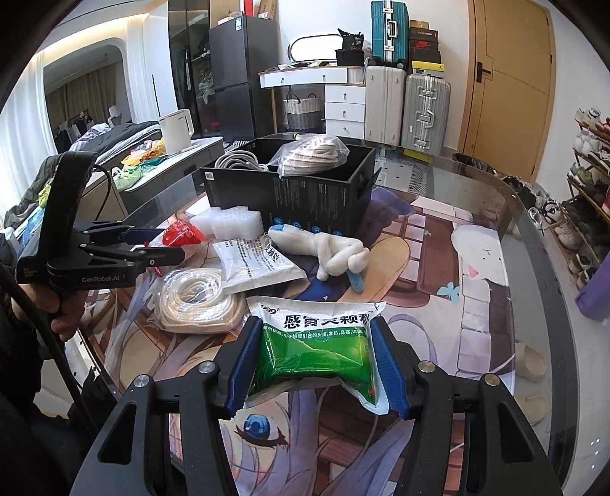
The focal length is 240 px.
**Question:** How far apart are the spot at pixel (236, 81) and the green packet at pixel (324, 351) in real space, point to point?
**Answer:** 98.5 in.

**Question:** How far apart are the spot at pixel (233, 445) and the spot at pixel (352, 349) in real space, point to point?
**Answer:** 4.0 in.

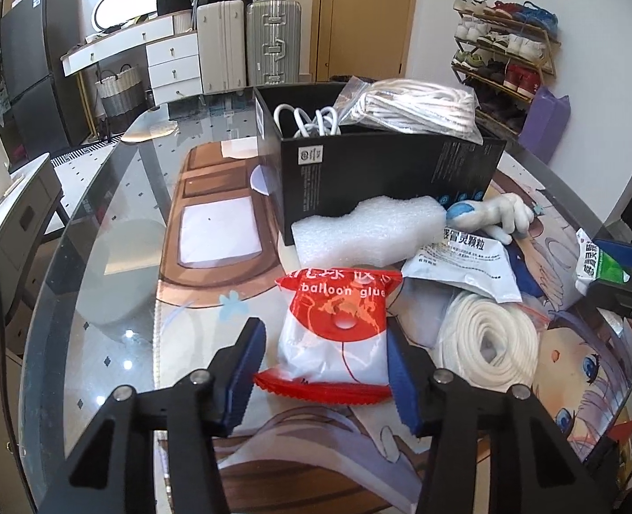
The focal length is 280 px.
**Question:** How far apart are the spot at pixel (451, 298) and the spot at pixel (492, 216) in real space, point to point?
**Answer:** 3.1 in.

**Question:** How far apart are the red-and-white bag at pixel (338, 335) and the spot at pixel (473, 75) in real space, point to point?
**Answer:** 72.7 in.

